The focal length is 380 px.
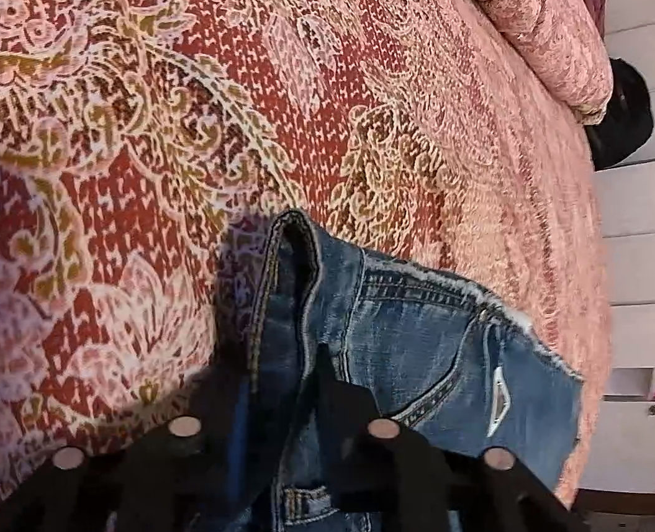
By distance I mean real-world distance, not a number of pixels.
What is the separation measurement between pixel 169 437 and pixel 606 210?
256.9cm

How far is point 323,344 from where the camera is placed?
121 mm

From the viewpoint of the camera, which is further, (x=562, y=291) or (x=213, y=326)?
(x=562, y=291)

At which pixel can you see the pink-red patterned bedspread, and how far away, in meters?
(93, 96), 0.077 meters

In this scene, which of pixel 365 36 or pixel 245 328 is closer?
pixel 245 328

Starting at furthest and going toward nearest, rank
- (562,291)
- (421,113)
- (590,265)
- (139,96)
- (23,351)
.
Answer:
(590,265)
(562,291)
(421,113)
(139,96)
(23,351)

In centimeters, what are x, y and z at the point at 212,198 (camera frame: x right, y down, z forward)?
(-3.2, -1.9, 10.5)

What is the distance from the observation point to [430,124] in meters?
0.218

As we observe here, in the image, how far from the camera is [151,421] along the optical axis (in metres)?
0.084

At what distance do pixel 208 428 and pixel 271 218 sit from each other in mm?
69

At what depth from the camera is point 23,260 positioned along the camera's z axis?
0.064 meters

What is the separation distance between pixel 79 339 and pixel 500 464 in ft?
0.320

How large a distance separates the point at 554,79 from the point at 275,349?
31.14 inches

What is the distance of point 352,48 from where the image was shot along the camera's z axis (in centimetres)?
16.8

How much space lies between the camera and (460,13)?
1.020ft

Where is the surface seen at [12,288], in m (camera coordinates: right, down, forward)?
(-0.067, 0.005, 0.062)

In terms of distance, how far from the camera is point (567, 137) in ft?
2.564

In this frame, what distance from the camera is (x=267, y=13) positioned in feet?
0.419
